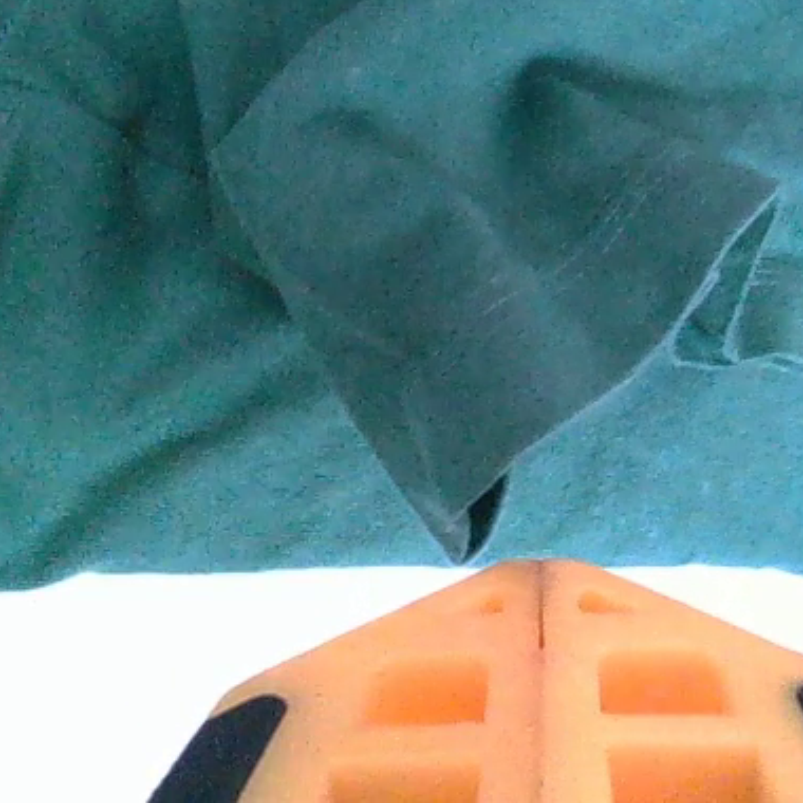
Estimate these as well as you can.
The planar move that aligns the end effector with the green cloth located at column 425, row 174 is 19 millimetres to the left and 29 millimetres up.
The fingertips would come level with the green cloth after a forward move of 66 millimetres.
